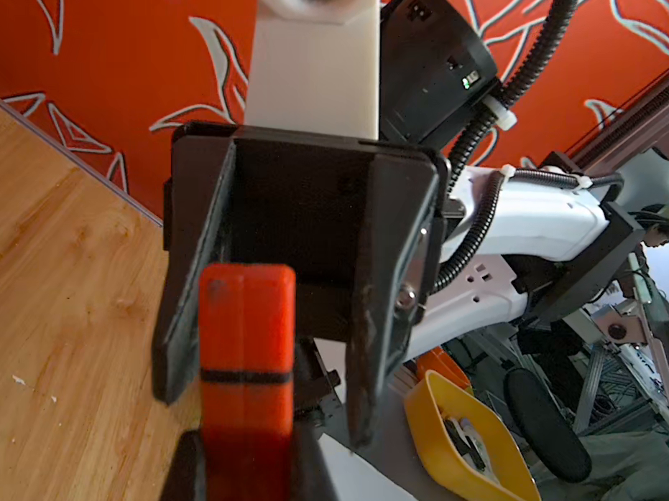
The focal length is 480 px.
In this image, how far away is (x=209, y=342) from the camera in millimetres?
82

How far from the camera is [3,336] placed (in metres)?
0.398

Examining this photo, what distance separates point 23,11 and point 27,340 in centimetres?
43.2

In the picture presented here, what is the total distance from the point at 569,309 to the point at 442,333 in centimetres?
11.5

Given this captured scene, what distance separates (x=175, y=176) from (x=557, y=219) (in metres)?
0.349

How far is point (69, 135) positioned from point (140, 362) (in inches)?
14.55

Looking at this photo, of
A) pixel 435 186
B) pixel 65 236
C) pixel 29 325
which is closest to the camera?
pixel 435 186

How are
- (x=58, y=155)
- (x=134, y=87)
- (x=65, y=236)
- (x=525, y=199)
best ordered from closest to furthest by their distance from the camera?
(x=525, y=199)
(x=65, y=236)
(x=58, y=155)
(x=134, y=87)

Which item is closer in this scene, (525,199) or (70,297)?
(525,199)

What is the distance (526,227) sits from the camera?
397mm

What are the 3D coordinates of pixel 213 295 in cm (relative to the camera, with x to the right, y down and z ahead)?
(-2.1, 0.7, 8.1)

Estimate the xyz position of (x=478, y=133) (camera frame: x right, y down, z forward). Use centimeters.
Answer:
(7.2, -5.9, 26.2)

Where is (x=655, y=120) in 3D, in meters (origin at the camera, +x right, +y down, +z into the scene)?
(0.417, -0.168, 0.709)

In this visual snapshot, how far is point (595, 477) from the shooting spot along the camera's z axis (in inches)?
98.28

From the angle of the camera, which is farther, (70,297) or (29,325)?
(70,297)

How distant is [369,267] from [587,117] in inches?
27.69

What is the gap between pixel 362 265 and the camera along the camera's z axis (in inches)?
5.42

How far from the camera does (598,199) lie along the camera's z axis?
47.0 centimetres

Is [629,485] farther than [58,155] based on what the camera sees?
Yes

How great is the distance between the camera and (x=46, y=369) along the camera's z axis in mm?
413

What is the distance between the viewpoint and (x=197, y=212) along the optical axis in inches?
5.38

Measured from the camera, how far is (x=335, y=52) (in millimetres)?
164

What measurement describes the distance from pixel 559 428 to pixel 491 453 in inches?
37.78
